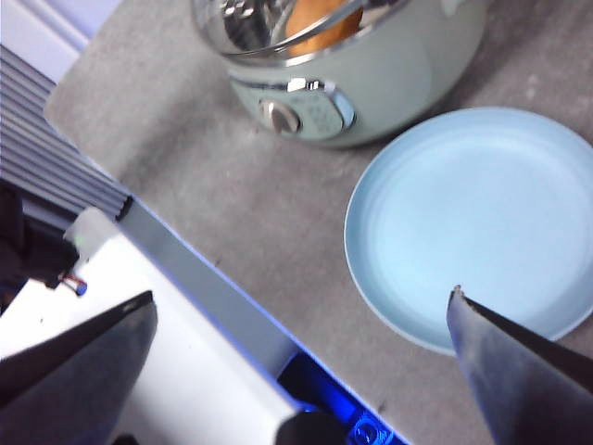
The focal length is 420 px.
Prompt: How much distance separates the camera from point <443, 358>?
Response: Approximately 12.5 inches.

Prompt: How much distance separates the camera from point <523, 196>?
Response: Approximately 13.1 inches.

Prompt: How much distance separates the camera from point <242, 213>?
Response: Approximately 18.0 inches.

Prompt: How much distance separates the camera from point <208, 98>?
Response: Approximately 21.8 inches.

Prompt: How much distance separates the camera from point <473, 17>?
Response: Approximately 13.5 inches.

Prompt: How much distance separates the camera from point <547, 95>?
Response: Approximately 14.2 inches.

